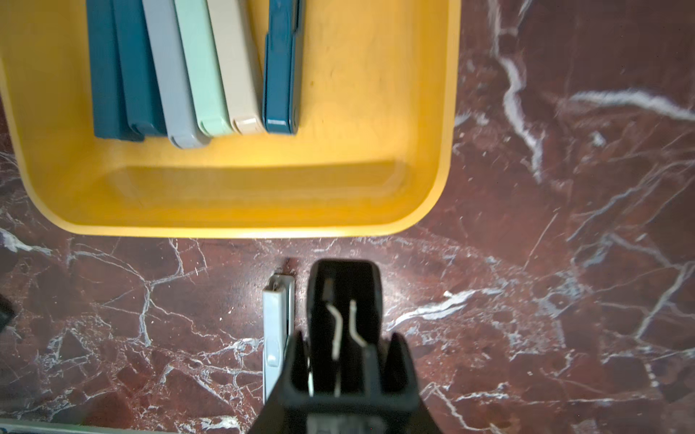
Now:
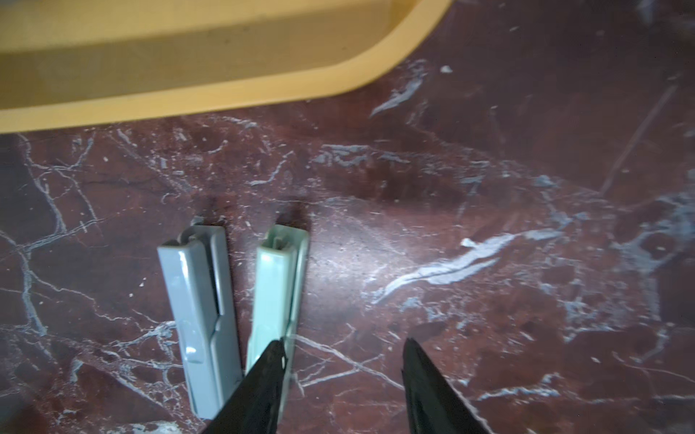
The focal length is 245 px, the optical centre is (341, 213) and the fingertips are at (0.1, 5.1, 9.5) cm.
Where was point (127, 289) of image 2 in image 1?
[218, 315]
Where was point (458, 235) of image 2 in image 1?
[442, 289]
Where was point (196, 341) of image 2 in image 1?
[276, 352]
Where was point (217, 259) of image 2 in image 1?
[290, 298]
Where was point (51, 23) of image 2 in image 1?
[204, 154]
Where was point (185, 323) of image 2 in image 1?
[271, 339]
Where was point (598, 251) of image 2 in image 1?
[525, 302]
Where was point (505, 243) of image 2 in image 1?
[470, 295]
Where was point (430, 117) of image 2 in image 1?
[426, 220]
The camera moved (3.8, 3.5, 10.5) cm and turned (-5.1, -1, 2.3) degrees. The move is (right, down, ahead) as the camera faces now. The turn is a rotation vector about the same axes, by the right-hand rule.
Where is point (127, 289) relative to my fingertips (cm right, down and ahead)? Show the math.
In image 1: (218, 315)
Lens distortion: small
With the camera's turn undone = (218, 315) rotated by (5.1, 1, -2.3) degrees = (231, 294)
Disparity in x = 231 - 127 = 104 px
Pixels from centre = 231 - 341 = -110 px
Depth = (focal length * move right - pixels from centre * move ahead) / disparity = (245 * 3.8 - (-110) * 10.5) / 104 = (931 - (-1155)) / 104 = 2086 / 104 = 20.1 cm
Right of the camera: about -17.7 cm
Down from the camera: about 5.9 cm
Offset = (right, down, depth) - fingertips = (-17.7, 5.9, 20.1) - (0.1, 5.1, 9.5) = (-17.8, 0.8, 10.6) cm
Between the fingers? no
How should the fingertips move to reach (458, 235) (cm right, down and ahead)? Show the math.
In image 1: (442, 289)
Lens distortion: small, but non-square pixels can throw off triangulation
Depth: about 16.2 cm
Right of the camera = (x - centre x) * depth / focal length = (458 - 341) * 16.2 / 245 = 7.7 cm
Down from the camera = (y - centre y) * depth / focal length = (235 - 213) * 16.2 / 245 = 1.5 cm
Offset = (right, down, depth) - fingertips = (7.7, 1.5, 16.2) - (0.1, 5.1, 9.5) = (7.6, -3.6, 6.7) cm
Between the fingers? no
